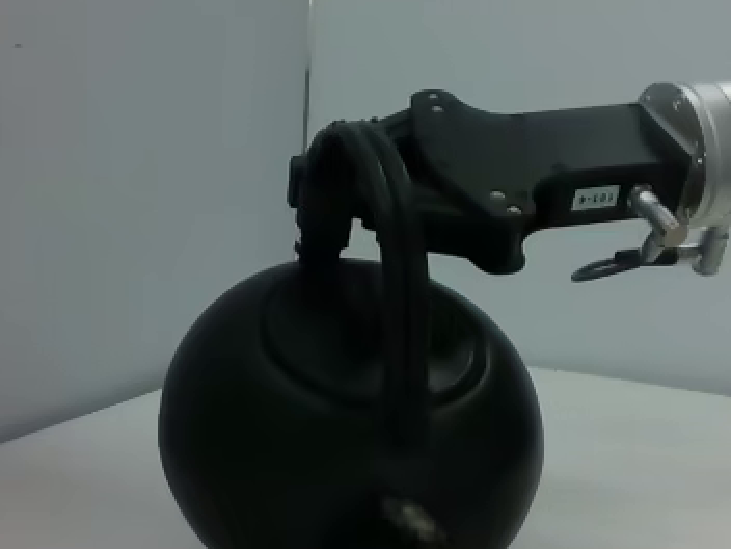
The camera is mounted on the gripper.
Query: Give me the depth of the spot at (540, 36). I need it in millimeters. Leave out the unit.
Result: 862
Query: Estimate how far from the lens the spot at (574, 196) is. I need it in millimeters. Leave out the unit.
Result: 428
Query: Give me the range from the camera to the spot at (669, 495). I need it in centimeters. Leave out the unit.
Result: 63.0
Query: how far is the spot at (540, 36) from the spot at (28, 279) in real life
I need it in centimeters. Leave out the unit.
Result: 39.0
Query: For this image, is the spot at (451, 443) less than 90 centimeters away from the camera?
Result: Yes
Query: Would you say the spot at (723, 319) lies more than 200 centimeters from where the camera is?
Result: No
